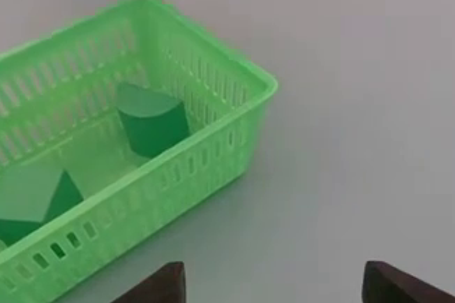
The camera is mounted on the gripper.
- the small green block at (35, 193) left/right from fingers: 0.09 metres left
- the small green block at (35, 193) ahead of fingertips along the tool axis: 0.09 metres
